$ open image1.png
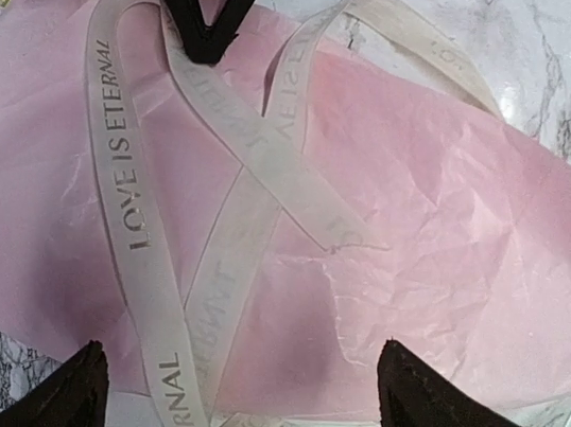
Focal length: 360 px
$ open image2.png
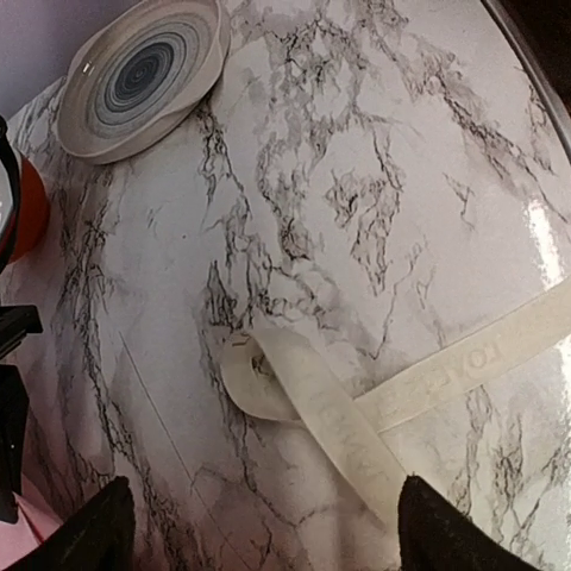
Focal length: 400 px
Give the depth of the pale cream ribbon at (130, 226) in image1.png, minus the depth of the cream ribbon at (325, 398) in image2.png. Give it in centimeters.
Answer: -3.6cm
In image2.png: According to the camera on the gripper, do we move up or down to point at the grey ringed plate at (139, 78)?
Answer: up
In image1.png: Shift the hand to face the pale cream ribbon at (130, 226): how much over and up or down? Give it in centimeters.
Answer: 4.9cm to the left and 0.4cm up
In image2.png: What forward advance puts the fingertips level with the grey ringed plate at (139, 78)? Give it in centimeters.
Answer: 29.4cm
